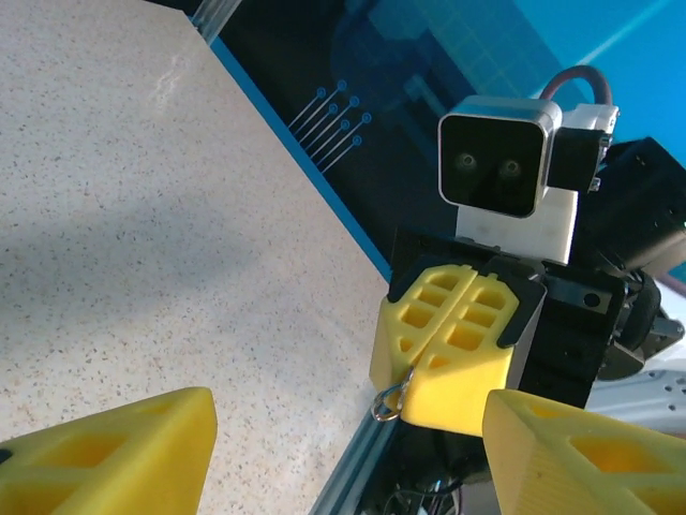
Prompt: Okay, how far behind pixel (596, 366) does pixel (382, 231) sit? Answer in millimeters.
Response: Roughly 621 mm farther from the camera.

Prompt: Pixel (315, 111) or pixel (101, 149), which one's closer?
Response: I'd say pixel (101, 149).

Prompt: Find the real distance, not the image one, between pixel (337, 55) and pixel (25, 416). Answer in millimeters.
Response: That's roughly 678 mm.

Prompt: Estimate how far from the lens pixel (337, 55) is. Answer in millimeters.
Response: The depth is 730 mm.

